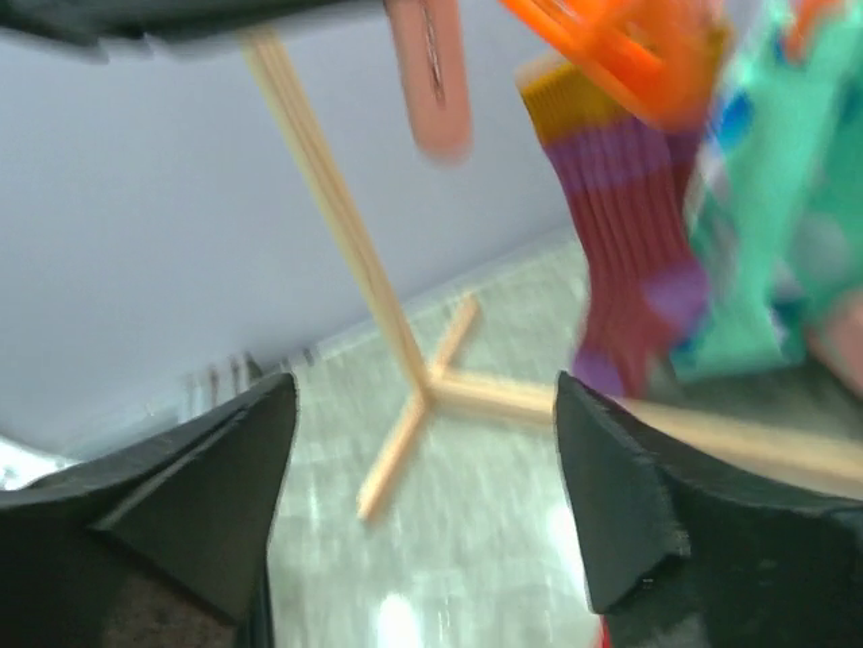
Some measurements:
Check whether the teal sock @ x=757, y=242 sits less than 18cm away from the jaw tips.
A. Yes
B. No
B.
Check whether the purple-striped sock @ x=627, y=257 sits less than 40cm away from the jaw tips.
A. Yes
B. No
A.
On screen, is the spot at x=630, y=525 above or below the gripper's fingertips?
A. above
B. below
B.
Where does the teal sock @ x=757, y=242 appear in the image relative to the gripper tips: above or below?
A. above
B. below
A.
